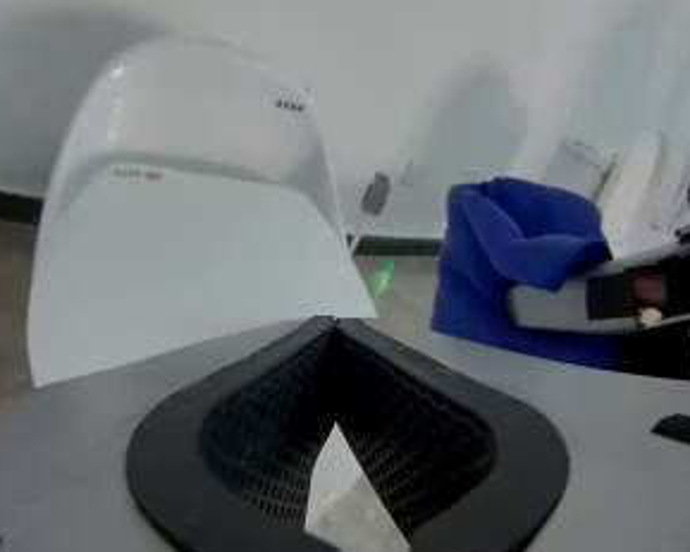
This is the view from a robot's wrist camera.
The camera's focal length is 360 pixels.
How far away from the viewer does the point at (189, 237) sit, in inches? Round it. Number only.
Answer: 16
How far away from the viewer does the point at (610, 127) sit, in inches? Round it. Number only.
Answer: 56
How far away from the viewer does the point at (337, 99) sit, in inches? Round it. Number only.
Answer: 34
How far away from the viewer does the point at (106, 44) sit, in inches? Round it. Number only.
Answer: 23
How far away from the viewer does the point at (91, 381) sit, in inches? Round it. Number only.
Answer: 3
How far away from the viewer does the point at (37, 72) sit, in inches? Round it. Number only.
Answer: 22
